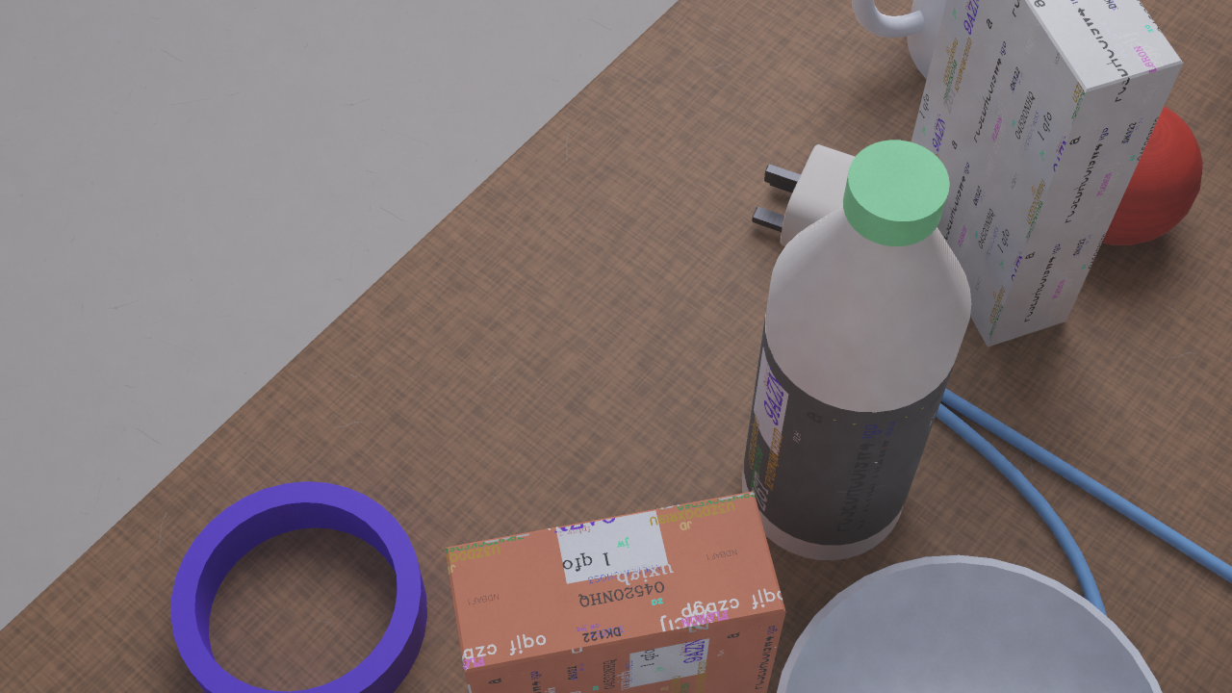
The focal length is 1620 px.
So how far away from us is the box at (1038, 143) in this picture? Answer in a sentence.
Answer: Looking through the camera, the box at (1038, 143) is about 59 cm away.
Taking the spot at pixel (706, 654) as the reference, how far behind it is the spot at pixel (1166, 479) in depth? Answer in a sentence.
Answer: Seen from the camera, the spot at pixel (1166, 479) lies further off than the spot at pixel (706, 654) by about 18 cm.
Camera distance of the bottle at (856, 357)? Answer in a sentence.
Answer: From where the picture was taken, the bottle at (856, 357) is about 51 cm away.
Which object lies further away from the lens, the spot at pixel (857, 500) or the spot at pixel (841, 37)? Answer in a sentence.
Answer: As for the spot at pixel (857, 500) and the spot at pixel (841, 37), the farther away is the spot at pixel (841, 37).
What's the distance to the spot at pixel (465, 367) from the camera position? Answer in a sentence.
Answer: The spot at pixel (465, 367) sits 69 cm from the camera.
I'm wondering how far the bottle at (856, 357) is from the spot at pixel (179, 637). Answer in a sentence.
Answer: The spot at pixel (179, 637) and the bottle at (856, 357) sit about 27 cm from each other.
Measure how far the spot at pixel (857, 500) and the box at (1038, 143) are from each other. Answer in a sentence.
Answer: The actual distance between the spot at pixel (857, 500) and the box at (1038, 143) is close to 15 cm.
Check whether the distance from the camera to the spot at pixel (179, 637) is below 150 cm.
Answer: yes
